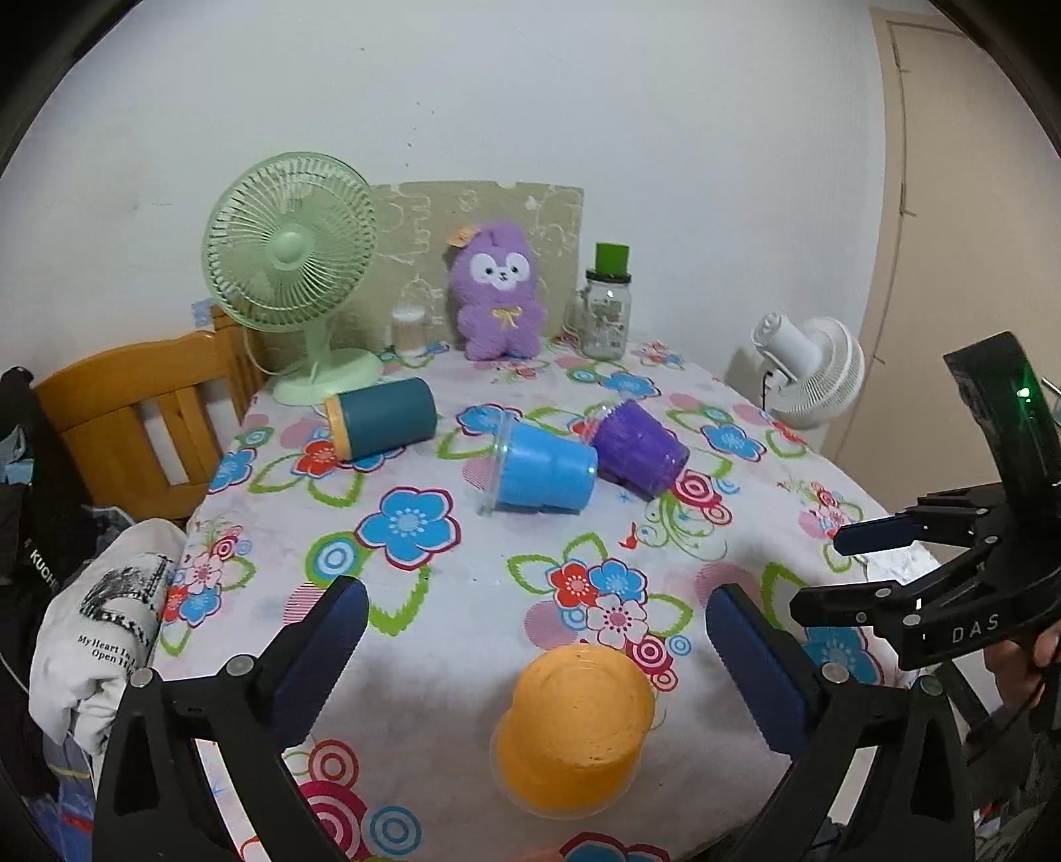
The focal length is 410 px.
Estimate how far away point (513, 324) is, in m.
0.591
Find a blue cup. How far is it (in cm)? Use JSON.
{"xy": [539, 471], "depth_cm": 30.3}
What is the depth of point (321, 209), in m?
0.336
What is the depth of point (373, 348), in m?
0.642
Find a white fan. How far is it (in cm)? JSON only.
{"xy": [819, 360], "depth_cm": 73.0}
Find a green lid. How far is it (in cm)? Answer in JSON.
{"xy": [613, 255], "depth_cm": 55.2}
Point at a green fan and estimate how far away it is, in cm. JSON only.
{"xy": [289, 243], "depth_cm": 33.1}
